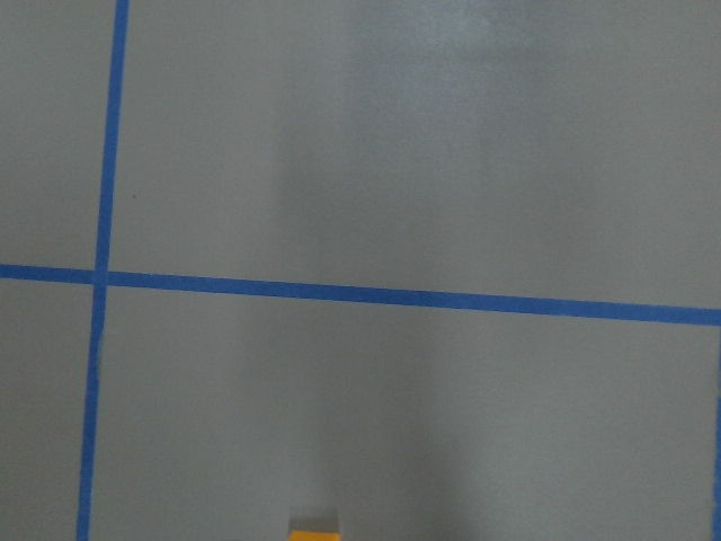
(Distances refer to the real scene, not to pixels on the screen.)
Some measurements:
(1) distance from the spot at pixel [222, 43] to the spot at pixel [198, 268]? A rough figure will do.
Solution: The distance is about 6 inches.
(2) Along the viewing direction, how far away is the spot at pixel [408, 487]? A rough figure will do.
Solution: I'd estimate 13 inches.
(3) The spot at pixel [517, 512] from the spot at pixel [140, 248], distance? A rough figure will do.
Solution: They're about 12 inches apart.
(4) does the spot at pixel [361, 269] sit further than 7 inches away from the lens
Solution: Yes
